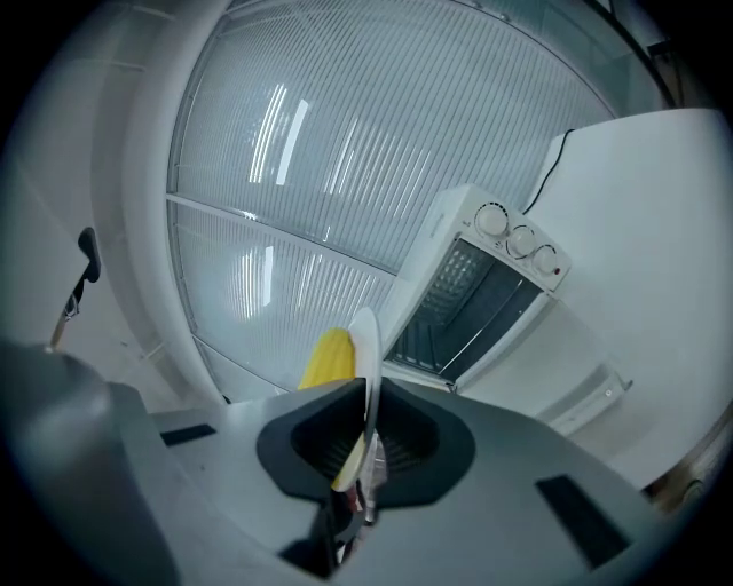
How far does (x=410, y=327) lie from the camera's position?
526 mm

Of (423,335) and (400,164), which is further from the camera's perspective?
(423,335)

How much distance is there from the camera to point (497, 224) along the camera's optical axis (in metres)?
0.196

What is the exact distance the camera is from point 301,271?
2.029ft

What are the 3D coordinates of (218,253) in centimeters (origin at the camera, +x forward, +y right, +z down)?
(64.4, -69.6, -17.7)

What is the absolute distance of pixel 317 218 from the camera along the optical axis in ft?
1.716

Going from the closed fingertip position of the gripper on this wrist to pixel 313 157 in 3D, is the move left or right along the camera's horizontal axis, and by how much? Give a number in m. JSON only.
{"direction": "left", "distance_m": 0.160}

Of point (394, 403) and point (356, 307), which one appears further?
point (356, 307)

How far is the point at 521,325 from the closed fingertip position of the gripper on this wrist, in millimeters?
361

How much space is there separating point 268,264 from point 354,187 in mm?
441

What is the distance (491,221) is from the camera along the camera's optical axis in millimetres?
197

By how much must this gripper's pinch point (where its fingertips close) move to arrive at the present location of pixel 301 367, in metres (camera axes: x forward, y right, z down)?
(0.793, -0.370, 0.381)

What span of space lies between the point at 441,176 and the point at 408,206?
13.1 centimetres

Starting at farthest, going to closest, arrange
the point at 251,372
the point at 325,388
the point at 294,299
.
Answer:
the point at 251,372
the point at 294,299
the point at 325,388

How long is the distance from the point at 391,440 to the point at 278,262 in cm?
67.2

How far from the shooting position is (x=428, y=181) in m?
0.429

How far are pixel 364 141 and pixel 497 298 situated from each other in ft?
1.749

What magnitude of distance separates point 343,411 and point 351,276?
53.5cm

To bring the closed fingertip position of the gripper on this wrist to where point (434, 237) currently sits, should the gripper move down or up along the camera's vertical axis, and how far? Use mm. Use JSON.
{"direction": "up", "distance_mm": 145}

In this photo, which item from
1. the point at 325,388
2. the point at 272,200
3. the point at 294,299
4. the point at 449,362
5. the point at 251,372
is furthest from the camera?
the point at 251,372

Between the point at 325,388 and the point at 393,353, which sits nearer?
the point at 325,388

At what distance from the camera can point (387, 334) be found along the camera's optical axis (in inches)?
13.83

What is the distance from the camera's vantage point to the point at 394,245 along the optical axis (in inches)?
20.93

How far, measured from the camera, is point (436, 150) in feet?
1.260

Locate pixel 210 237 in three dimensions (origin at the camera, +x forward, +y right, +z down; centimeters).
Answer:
(61.4, -72.9, -25.0)

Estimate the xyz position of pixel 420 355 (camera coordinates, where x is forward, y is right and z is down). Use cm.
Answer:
(44.4, 14.3, 17.3)

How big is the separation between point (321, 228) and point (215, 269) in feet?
2.049
